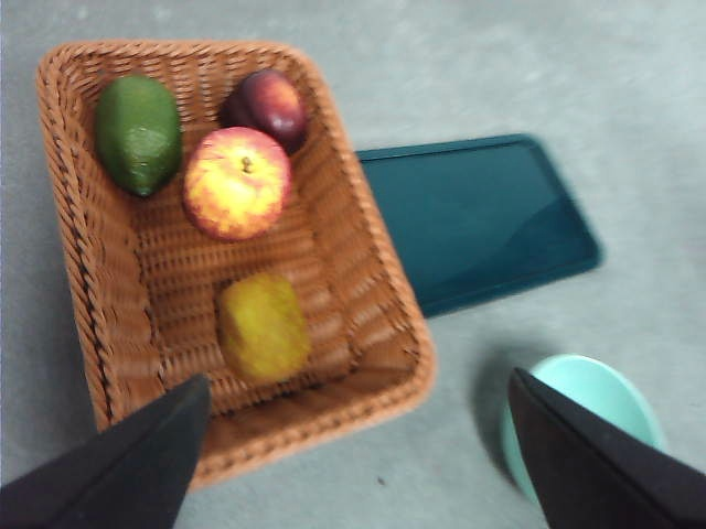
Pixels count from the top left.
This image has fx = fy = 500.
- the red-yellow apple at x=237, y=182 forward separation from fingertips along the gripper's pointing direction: 8 in
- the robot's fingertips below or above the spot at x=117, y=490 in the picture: Above
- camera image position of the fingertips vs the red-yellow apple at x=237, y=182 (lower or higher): Lower
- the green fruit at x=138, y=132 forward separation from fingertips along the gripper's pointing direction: 9 in
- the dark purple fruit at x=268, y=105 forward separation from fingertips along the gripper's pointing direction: 10 in
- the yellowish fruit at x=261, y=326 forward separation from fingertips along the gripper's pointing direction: 6 in
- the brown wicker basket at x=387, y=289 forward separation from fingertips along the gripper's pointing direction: 8 in
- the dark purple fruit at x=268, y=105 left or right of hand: Left
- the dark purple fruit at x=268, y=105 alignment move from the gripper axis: Left by 3 in, up by 2 in
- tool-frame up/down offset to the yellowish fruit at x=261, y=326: Down by 3 in
